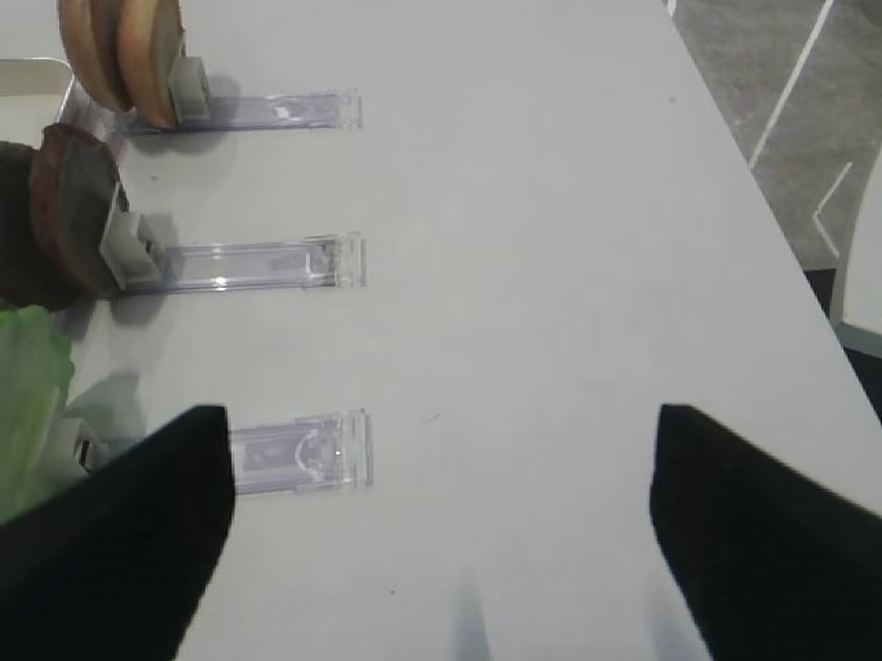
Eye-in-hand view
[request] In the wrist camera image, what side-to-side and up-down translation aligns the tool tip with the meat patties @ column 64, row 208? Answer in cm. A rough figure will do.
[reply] left by 16 and up by 0
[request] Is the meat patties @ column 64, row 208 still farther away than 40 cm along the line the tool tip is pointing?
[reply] No
